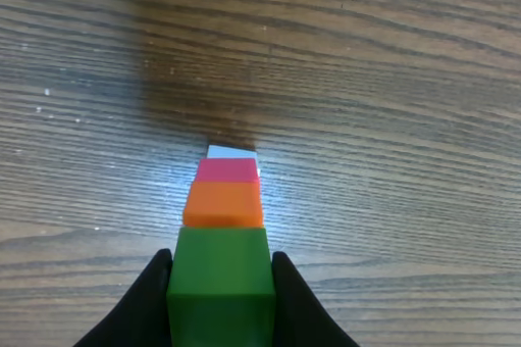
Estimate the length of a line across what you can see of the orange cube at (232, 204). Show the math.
Actual span ≈ 2.4 cm
Edges: (187, 204), (260, 204)
Span in the image = 260 - 187 = 73 px
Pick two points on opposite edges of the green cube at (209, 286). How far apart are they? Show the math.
Actual span ≈ 2.4 cm
Edges: (168, 286), (273, 286)
Span in the image = 273 - 168 = 105 px
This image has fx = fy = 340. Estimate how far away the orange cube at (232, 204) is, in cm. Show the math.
Distance = focal length · actual span / span in the image = 340 · 2.4 / 73 = 11.2 cm
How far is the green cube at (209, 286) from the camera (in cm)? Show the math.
Distance = focal length · actual span / span in the image = 340 · 2.4 / 105 = 7.8 cm
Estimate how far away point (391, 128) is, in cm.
17.5
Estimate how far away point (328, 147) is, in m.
0.179
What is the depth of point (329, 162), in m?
0.182
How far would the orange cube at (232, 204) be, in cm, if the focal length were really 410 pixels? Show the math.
Distance = focal length · actual span / span in the image = 410 · 2.4 / 73 = 13.5 cm
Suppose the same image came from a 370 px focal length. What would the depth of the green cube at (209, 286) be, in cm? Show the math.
Distance = focal length · actual span / span in the image = 370 · 2.4 / 105 = 8.5 cm
